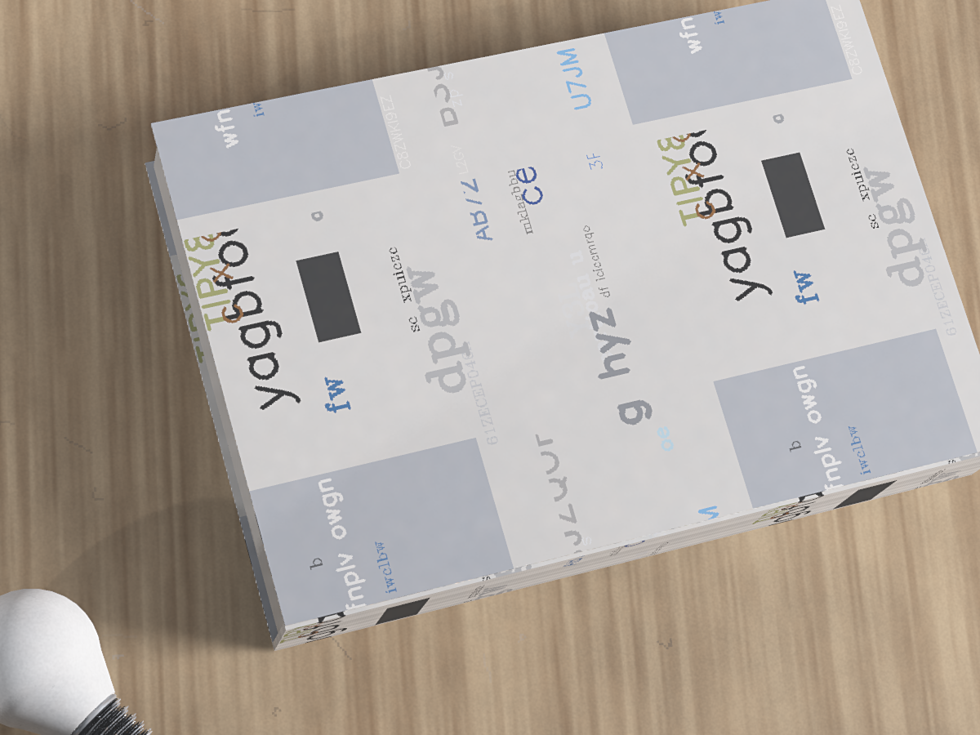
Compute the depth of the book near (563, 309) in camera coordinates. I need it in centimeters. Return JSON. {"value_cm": 68.2}
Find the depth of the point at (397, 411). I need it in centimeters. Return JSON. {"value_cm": 66.6}
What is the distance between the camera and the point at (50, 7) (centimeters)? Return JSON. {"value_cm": 71.2}
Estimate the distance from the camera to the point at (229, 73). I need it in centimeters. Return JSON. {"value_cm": 71.6}
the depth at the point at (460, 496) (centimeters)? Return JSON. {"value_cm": 66.3}
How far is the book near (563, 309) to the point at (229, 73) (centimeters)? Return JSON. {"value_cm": 11.8}
